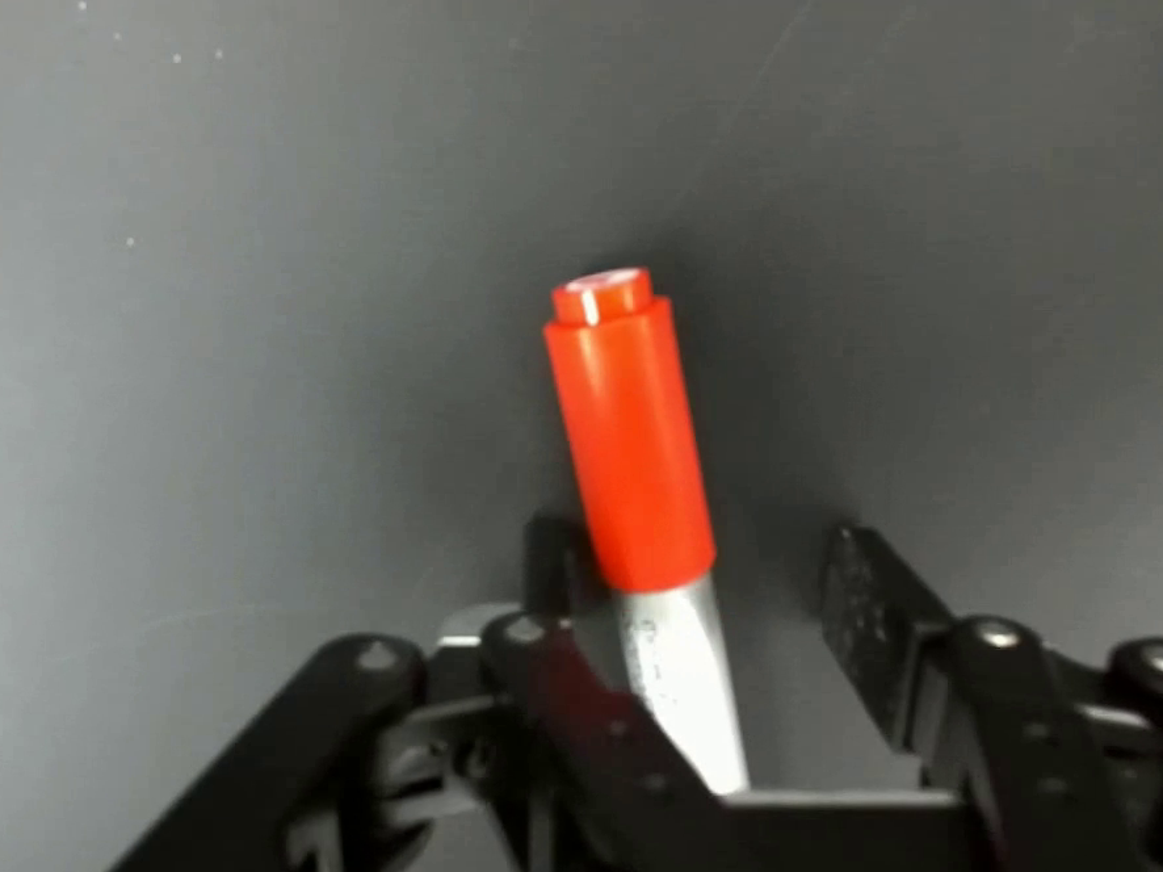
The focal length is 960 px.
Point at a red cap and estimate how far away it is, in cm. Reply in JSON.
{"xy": [612, 343], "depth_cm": 14.1}
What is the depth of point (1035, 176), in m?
0.151
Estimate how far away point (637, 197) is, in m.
0.151
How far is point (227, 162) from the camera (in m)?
0.148
